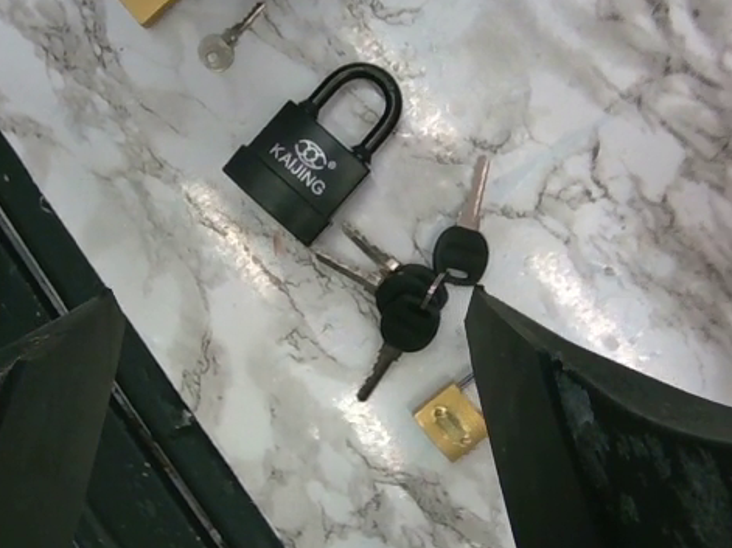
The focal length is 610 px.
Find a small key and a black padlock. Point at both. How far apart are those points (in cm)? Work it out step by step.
Small key: pixel (462, 249), depth ≈ 29.2 cm
Black padlock: pixel (297, 171), depth ≈ 28.5 cm
Gap in the image plane ≈ 8.7 cm
Depth gap = 29.2 - 28.5 = 0.7 cm
Distance = sqrt(gap in the image plane^2 + depth gap^2) = sqrt(8.7^2 + 0.7^2) = 8.7 cm
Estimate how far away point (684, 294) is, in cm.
28.4
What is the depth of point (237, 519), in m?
0.33
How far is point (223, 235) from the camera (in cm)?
31.9
